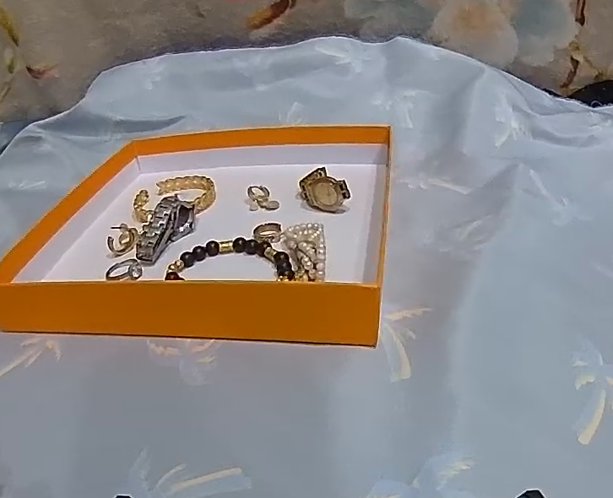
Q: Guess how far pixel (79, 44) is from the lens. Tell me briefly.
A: Approximately 49.0 centimeters.
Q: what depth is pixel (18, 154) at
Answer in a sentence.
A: I'd estimate 47.5 centimeters.
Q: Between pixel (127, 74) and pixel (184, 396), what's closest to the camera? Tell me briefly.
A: Pixel (184, 396), it seems.
